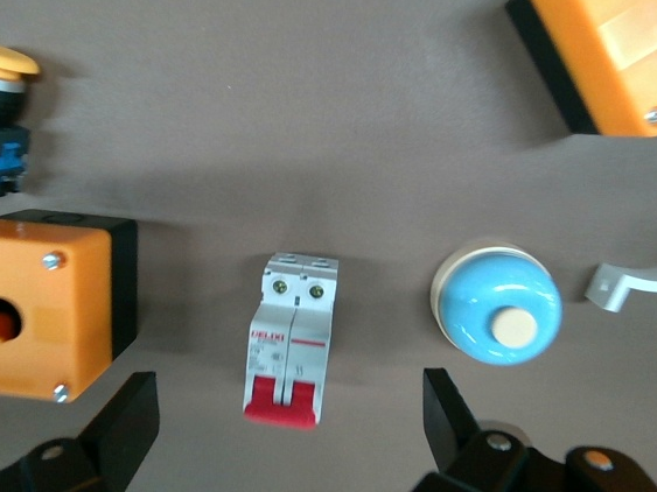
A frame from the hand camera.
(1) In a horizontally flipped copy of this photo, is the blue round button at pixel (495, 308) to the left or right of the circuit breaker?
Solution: Left
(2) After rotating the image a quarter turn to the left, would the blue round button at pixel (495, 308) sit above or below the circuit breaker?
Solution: Above
